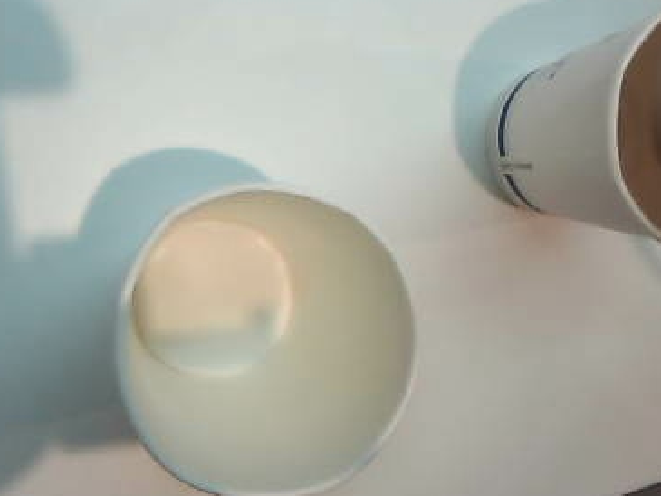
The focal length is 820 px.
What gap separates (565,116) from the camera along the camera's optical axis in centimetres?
23.6

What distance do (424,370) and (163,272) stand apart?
0.10m

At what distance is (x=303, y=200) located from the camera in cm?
18.9

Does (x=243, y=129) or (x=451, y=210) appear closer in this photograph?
(x=243, y=129)

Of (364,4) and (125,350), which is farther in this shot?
(364,4)

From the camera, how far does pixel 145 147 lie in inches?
10.07

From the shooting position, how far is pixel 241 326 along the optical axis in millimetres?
269

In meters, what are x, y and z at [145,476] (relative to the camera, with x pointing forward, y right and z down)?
(0.263, -0.060, 0.074)

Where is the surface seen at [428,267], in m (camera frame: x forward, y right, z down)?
(0.288, 0.034, 0.007)

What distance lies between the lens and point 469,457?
0.30 metres

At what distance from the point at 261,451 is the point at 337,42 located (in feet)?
0.45

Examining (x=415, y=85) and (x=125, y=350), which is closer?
(x=125, y=350)

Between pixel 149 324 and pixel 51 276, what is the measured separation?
1.31 inches

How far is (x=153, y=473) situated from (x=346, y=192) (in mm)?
112

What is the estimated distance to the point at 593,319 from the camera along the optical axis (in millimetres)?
311

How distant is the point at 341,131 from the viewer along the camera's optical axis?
0.28 m

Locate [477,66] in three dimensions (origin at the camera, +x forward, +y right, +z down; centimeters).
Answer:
(28.8, 5.1, -6.3)

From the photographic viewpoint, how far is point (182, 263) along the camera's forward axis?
0.26 m

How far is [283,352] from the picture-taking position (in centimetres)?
26.8

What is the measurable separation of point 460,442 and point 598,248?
0.290ft

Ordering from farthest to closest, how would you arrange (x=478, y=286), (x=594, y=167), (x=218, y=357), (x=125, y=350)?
(x=478, y=286), (x=218, y=357), (x=594, y=167), (x=125, y=350)

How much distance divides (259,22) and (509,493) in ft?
0.62

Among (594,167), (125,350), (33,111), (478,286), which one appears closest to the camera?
(125,350)
